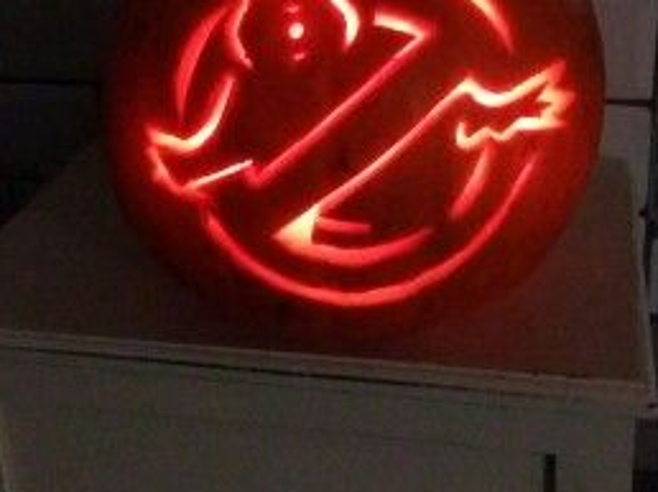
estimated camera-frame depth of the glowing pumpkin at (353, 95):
814 mm
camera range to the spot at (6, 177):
1242 mm
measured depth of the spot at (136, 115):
855 mm
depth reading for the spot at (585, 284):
936 mm
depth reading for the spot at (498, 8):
827 mm
